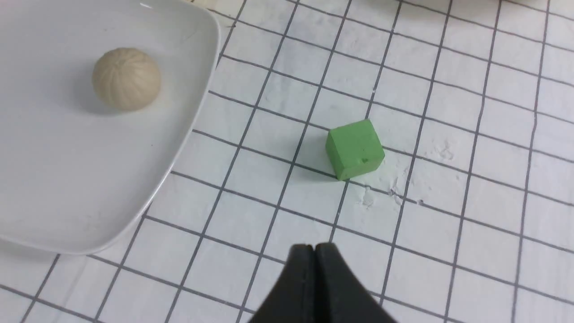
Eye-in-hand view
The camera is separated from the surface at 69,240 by 31.9 centimeters.
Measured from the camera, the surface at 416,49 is 39.8 centimeters away.
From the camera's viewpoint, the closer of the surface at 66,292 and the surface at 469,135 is the surface at 66,292.
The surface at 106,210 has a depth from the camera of 33.1 centimeters.
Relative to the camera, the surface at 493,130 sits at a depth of 36.5 centimeters.
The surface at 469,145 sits 36.0 centimeters from the camera.
